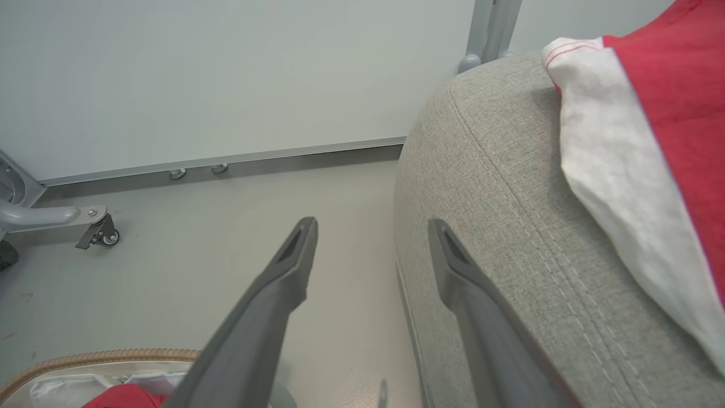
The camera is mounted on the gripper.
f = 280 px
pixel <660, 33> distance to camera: 11.9 cm
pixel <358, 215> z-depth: 56.1 cm
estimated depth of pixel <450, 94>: 23.7 cm
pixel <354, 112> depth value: 54.5 cm
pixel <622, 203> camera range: 10.1 cm
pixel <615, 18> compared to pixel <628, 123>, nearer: pixel <628, 123>
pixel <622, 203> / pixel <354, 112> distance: 49.1 cm
